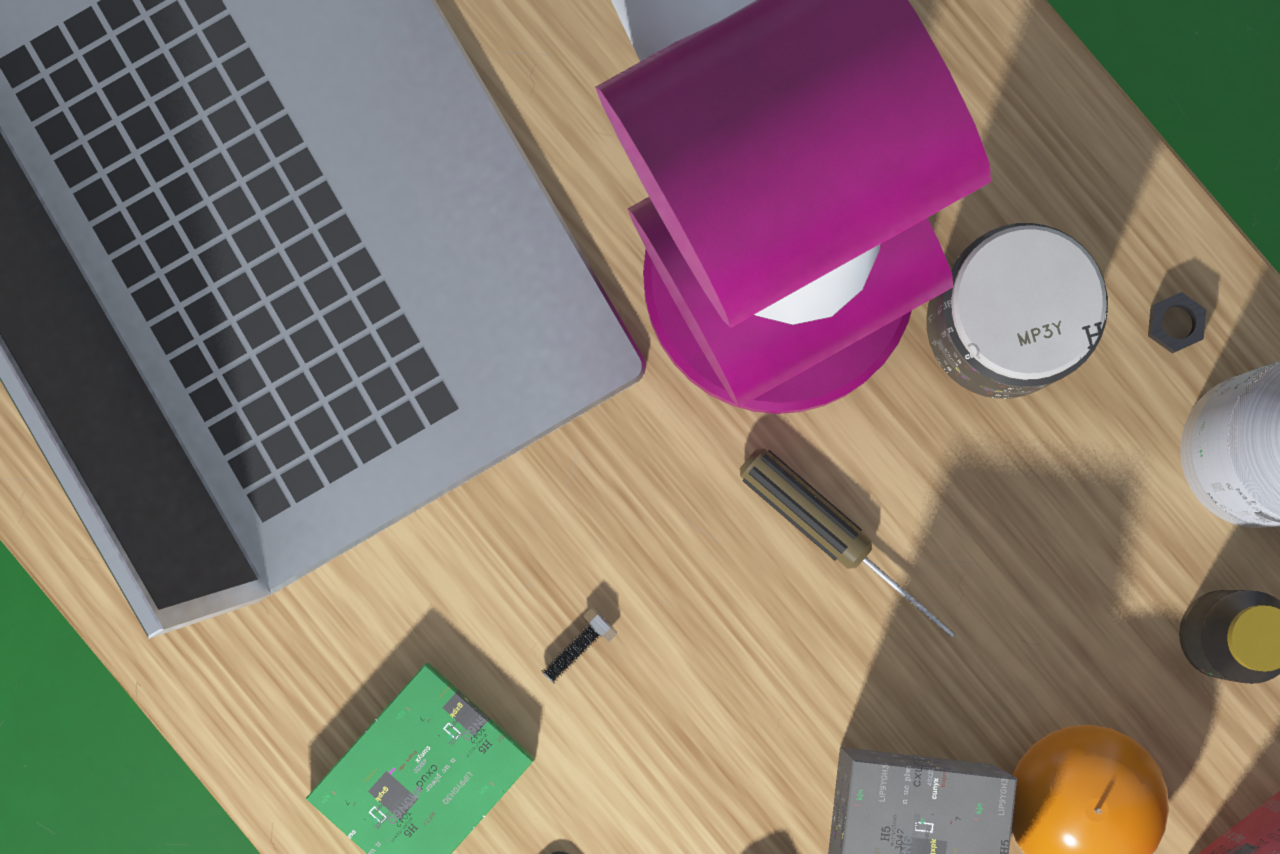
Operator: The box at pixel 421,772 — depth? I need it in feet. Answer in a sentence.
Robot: The estimated depth of the box at pixel 421,772 from the camera is 5.6 feet.
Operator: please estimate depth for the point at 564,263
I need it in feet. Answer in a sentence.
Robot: In this image, the depth of the point at 564,263 is roughly 5.7 feet.
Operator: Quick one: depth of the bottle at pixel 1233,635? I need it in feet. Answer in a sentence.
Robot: The image puts the bottle at pixel 1233,635 at a depth of 5.3 feet.
